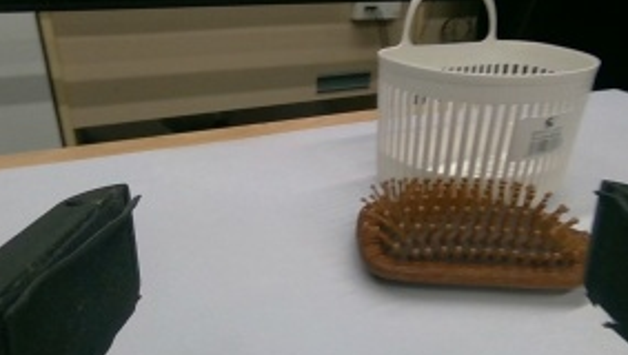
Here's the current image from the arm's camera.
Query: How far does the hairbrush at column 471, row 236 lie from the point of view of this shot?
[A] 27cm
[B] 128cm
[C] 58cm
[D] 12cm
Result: A
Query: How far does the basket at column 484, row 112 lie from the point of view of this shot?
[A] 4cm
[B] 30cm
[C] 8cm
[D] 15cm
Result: B
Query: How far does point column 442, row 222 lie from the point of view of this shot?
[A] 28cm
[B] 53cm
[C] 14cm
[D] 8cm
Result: A
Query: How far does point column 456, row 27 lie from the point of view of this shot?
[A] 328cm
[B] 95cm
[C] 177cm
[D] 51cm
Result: C
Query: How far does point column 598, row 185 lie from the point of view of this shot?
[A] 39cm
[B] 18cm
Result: A
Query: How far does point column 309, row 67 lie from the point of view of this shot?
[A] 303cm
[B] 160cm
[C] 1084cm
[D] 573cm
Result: B
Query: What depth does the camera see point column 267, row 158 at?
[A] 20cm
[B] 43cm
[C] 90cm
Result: B
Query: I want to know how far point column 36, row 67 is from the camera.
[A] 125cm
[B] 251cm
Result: A
